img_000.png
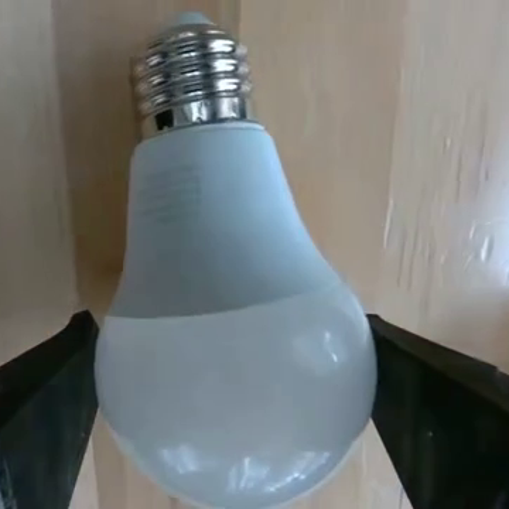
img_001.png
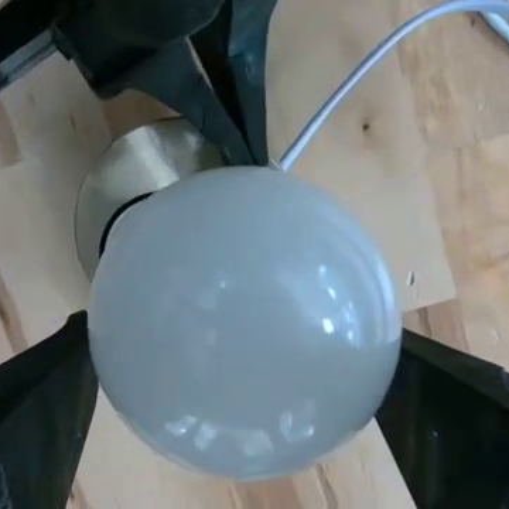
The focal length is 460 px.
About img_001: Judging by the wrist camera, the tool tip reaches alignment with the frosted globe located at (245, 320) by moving up.
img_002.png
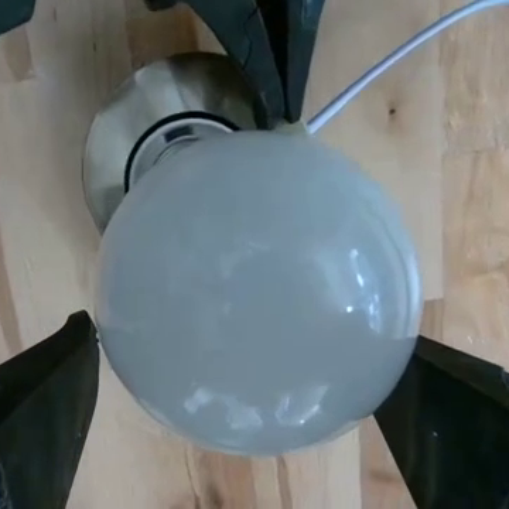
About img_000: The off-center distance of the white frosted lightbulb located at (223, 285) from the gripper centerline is 5 mm left.
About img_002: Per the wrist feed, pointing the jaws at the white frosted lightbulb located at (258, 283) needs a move up.
